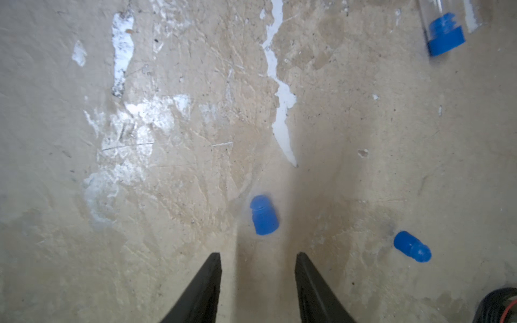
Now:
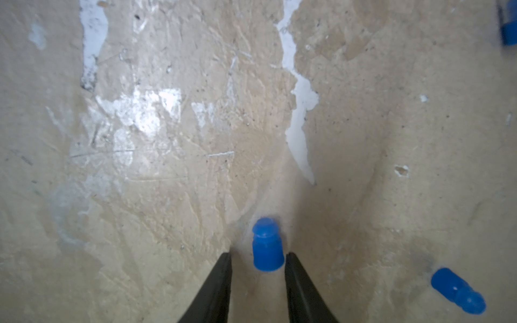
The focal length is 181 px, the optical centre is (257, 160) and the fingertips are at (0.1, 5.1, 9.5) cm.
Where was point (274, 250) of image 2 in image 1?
[267, 217]
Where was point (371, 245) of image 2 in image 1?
[344, 214]
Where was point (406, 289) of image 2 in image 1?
[375, 250]
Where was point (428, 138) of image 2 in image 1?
[381, 127]
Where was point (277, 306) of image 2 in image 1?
[272, 269]
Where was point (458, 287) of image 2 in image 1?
[412, 243]
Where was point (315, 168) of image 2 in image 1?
[296, 153]
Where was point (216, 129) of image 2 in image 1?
[218, 125]
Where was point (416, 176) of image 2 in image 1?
[375, 157]
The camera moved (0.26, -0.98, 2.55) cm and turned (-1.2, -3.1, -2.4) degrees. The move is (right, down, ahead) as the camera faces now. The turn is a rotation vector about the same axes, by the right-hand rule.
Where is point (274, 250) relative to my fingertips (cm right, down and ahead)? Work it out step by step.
Same point in image 1: (267, 217)
Lens distortion: small
With the camera's turn undone = (267, 217) rotated by (1.2, 3.1, 2.4) degrees = (274, 214)
Disparity in y = 214 - 250 = -36 px
Pixels from centre = 214 - 160 = 54 px
Depth = (focal length * move down - pixels from centre * move ahead) / disparity = (181 * (-0.98) - 54 * 2.55) / (-36) = (-177.38 - 137.7) / (-36) = -315.08 / (-36) = 8.8 cm
Right of the camera ≈ 0.8 cm
Down from the camera ≈ 4.0 cm
From the fingertips = (right, down, depth) - fingertips = (0.8, 4.0, 8.8) - (0.1, 5.1, 9.5) = (0.7, -1.1, -0.7) cm
Between the fingers? maybe
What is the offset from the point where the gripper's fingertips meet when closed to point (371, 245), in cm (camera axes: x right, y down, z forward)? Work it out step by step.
Same point in image 1: (344, 214)
Lens distortion: small
With the camera's turn undone = (344, 214) rotated by (1.2, 3.1, 2.4) degrees = (353, 215)
Disparity in y = 215 - 245 = -30 px
Pixels from centre = 215 - 160 = 55 px
Depth = (focal length * move down - pixels from centre * move ahead) / disparity = (181 * (-0.98) - 55 * 2.55) / (-30) = (-177.38 - 140.25) / (-30) = -317.63 / (-30) = 10.6 cm
Right of the camera ≈ 6.7 cm
Down from the camera ≈ 4.6 cm
From the fingertips = (right, down, depth) - fingertips = (6.7, 4.6, 10.6) - (0.1, 5.1, 9.5) = (6.6, -0.5, 1.1) cm
Between the fingers? no
